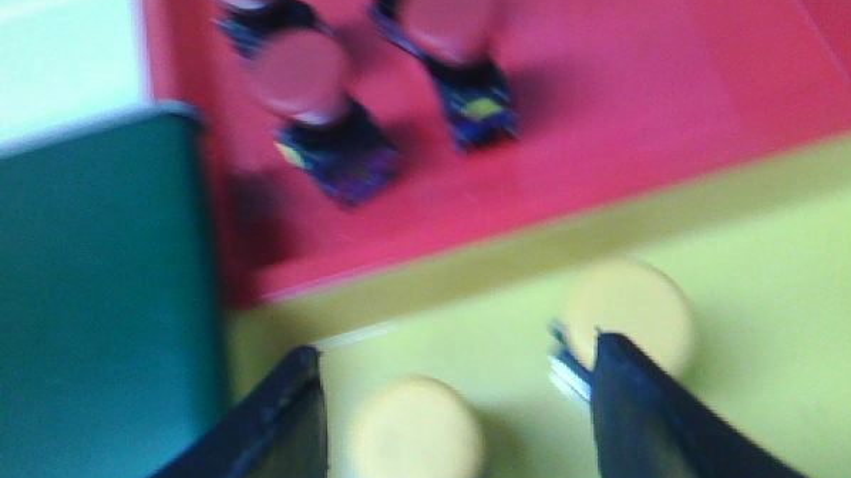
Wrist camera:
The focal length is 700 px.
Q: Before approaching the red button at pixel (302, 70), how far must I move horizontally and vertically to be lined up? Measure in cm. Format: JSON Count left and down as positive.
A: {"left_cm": 5.9, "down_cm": -2.6}
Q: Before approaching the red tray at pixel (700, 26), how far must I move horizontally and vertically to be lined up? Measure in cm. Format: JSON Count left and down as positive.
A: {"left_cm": -11.5, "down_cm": -3.2}
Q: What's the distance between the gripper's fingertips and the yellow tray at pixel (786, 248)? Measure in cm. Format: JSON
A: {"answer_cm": 22.2}
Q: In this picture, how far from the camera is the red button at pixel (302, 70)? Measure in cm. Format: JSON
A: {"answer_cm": 25.9}
